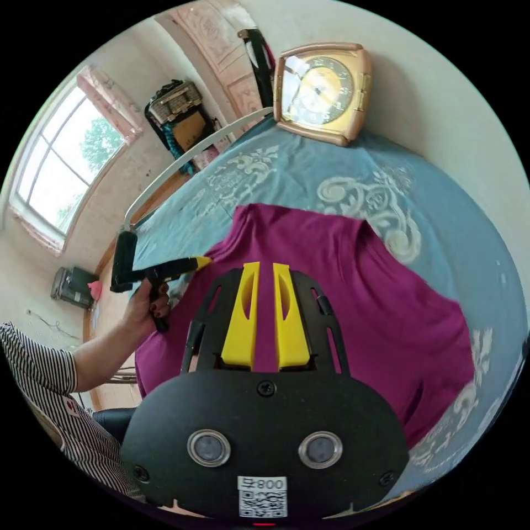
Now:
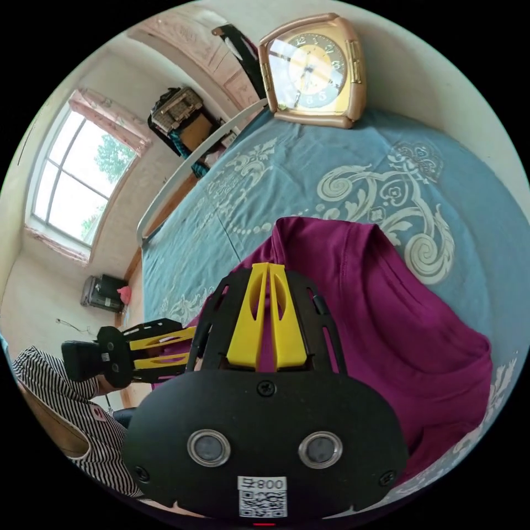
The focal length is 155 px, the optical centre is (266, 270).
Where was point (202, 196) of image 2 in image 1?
[203, 188]
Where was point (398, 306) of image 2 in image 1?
[383, 276]
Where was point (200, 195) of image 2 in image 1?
[199, 187]
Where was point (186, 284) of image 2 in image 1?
hidden
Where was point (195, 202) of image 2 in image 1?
[194, 192]
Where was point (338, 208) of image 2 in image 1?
[335, 208]
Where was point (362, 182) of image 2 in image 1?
[353, 190]
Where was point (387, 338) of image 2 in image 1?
[378, 300]
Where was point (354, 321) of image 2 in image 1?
[351, 288]
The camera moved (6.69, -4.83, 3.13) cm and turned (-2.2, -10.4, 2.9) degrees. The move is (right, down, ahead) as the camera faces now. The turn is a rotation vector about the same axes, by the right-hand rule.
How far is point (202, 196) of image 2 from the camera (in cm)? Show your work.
Same point in image 1: (203, 188)
Lens distortion: too large to triangulate
Estimated depth ~ 48.2 cm
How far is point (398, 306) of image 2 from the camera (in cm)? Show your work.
Same point in image 1: (383, 276)
Lens distortion: too large to triangulate
Estimated depth ~ 13.6 cm
